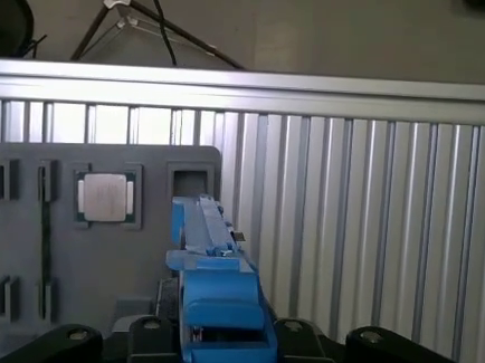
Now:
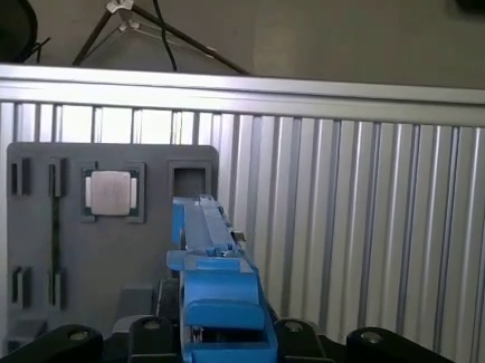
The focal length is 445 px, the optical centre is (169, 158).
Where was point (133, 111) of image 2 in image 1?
[130, 109]
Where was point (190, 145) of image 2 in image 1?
[191, 146]
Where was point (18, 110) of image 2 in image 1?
[6, 108]
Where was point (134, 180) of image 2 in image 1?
[131, 183]
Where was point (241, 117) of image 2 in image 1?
[246, 116]
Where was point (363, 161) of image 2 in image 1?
[376, 162]
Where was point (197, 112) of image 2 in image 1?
[198, 110]
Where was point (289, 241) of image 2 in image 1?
[298, 248]
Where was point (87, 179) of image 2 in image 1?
[80, 182]
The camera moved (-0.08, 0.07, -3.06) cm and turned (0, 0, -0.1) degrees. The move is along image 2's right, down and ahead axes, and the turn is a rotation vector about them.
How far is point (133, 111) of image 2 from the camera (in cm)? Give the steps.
In image 1: (130, 109)
Lens distortion: small
With the camera's turn undone = (130, 109) rotated by (0, 0, 0.1) degrees = (130, 109)
Parallax in x = 130 - 133 = -3 px, too small to triangulate
Depth: about 44.1 cm
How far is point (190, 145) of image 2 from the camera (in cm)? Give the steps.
In image 1: (191, 146)
Lens distortion: small
With the camera's turn undone = (191, 146) rotated by (0, 0, 0.1) degrees = (191, 146)
Parallax in x = 191 - 190 = 1 px, too small to triangulate
Depth: about 43.8 cm
